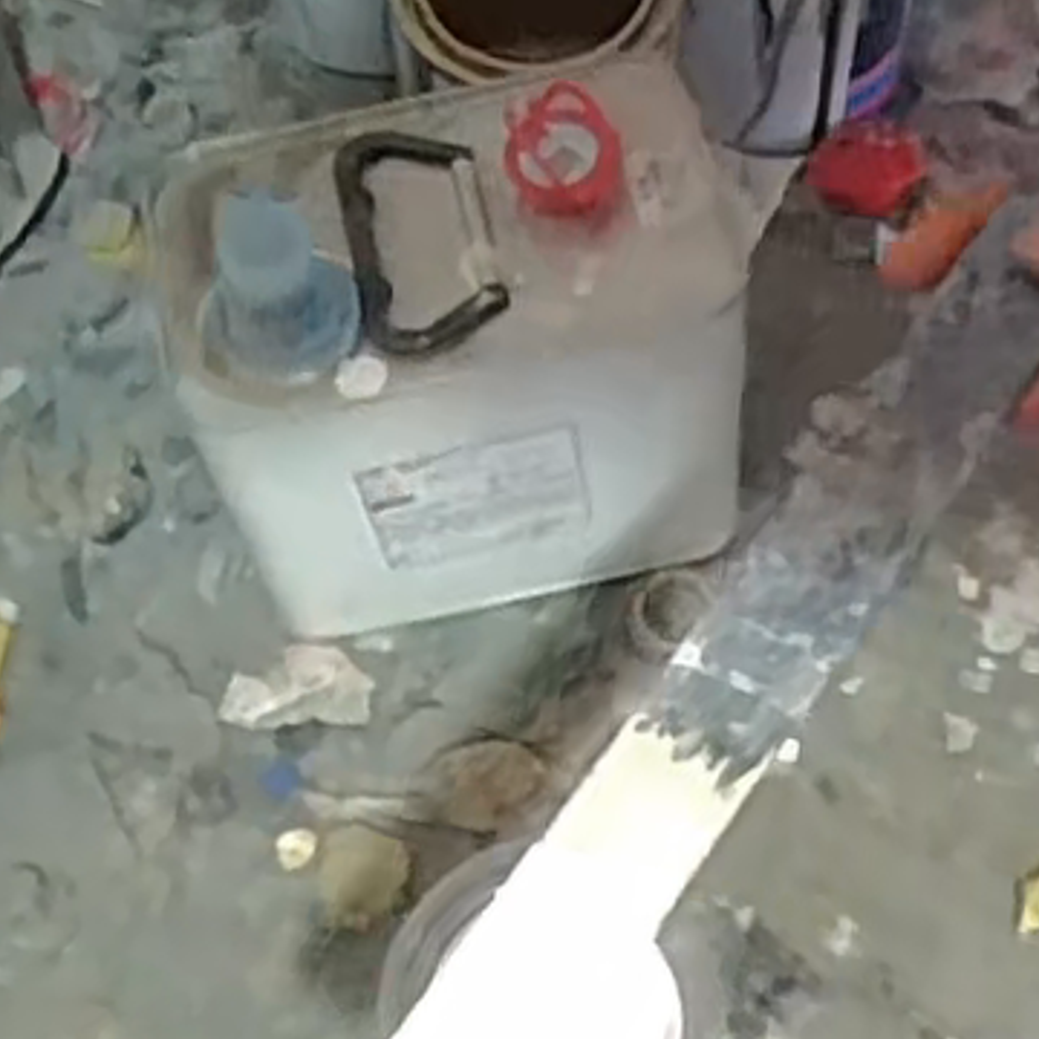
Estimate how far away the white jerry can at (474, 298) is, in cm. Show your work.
Opposite edges: (177, 395), (752, 268)
Actual size: about 19.9 cm
Size in pixels = sqrt((752 - 177)^2 + (395 - 268)^2) = 589 px
Focal length: about 1780 px
Depth = focal length * actual size / size in pixels = 1780 * 19.9 / 589 = 60.1 cm
